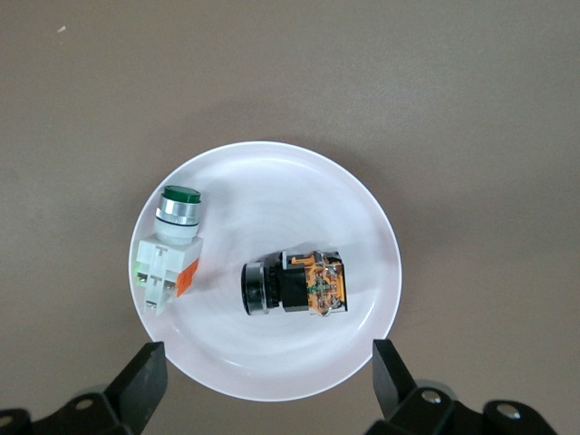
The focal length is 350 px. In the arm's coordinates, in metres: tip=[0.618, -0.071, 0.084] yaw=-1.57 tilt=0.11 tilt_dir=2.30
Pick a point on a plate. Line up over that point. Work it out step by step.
Plate: at (273, 182)
Where the gripper would land: (282, 293)
Gap right in the picture: about -0.007 m
Gap up in the picture: about 0.069 m
Picture right, in the arm's axes = (cos(yaw), sin(yaw)) = (cos(-1.57), sin(-1.57)) = (0.001, -1.000)
Picture up, in the arm's axes = (-sin(yaw), cos(yaw)) = (1.000, 0.001)
Move = gap right * picture right + gap up * picture up = -0.007 * (0.001, -1.000) + 0.069 * (1.000, 0.001) = (0.069, 0.007) m
Goal = tip + move = (0.618, -0.071) + (0.069, 0.007) = (0.687, -0.064) m
Length of the move = sqrt(0.069^2 + 0.007^2) = 0.069 m
Already lined up (within 0.02 m)? 0.069 >= 0.02, so no
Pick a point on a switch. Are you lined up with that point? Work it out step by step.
Switch: at (294, 285)
Where the gripper would land: (282, 293)
Gap right in the picture: about 0.008 m
Gap up in the picture: about 0.005 m
Picture right, in the arm's axes = (cos(yaw), sin(yaw)) = (cos(-1.57), sin(-1.57)) = (0.001, -1.000)
Picture up, in the arm's axes = (-sin(yaw), cos(yaw)) = (1.000, 0.001)
Move = gap right * picture right + gap up * picture up = 0.008 * (0.001, -1.000) + 0.005 * (1.000, 0.001) = (0.005, -0.008) m
Goal = tip + move = (0.618, -0.071) + (0.005, -0.008) = (0.623, -0.079) m
Length of the move = sqrt(0.005^2 + (-0.008)^2) = 0.009 m
Lined up (within 0.02 m)? 0.009 < 0.02, so yes
